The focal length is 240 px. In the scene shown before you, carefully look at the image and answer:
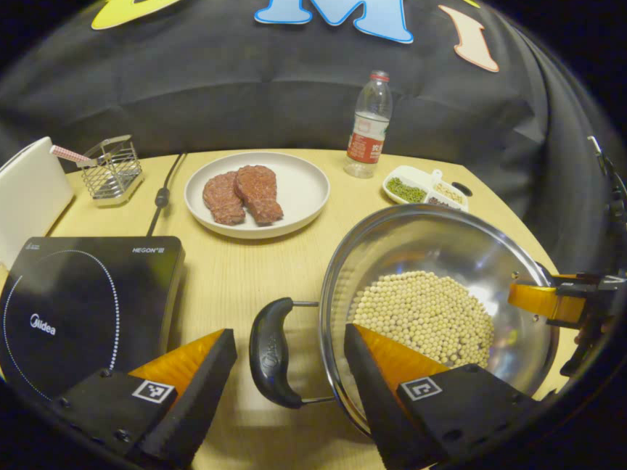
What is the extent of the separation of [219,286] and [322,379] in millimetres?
151

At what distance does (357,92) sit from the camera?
1.317 feet

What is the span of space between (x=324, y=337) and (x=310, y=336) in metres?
0.092

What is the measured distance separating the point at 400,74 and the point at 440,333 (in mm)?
529

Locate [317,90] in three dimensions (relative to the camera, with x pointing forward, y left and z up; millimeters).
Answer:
(390, -19, 335)

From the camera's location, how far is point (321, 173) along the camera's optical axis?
353mm

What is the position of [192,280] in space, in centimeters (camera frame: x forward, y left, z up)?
(22.5, 13.1, -5.8)

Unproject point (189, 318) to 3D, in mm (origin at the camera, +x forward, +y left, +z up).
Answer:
(192, 120, -96)

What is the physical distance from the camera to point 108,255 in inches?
6.40

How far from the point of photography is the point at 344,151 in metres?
0.492

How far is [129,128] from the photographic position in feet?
1.101

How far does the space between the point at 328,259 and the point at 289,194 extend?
133mm

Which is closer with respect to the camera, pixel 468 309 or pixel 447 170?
pixel 468 309

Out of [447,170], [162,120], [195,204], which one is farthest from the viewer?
[447,170]

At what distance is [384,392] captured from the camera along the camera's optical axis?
0.240 feet

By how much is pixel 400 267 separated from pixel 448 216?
85 millimetres

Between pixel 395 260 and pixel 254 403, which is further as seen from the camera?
pixel 395 260

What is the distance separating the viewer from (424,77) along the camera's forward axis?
356 millimetres

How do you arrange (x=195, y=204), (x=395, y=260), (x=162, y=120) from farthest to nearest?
1. (x=162, y=120)
2. (x=195, y=204)
3. (x=395, y=260)

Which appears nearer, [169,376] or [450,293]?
[169,376]

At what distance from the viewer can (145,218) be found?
28.0cm

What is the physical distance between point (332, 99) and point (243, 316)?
0.473 m

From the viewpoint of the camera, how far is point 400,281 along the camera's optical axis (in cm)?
24.0
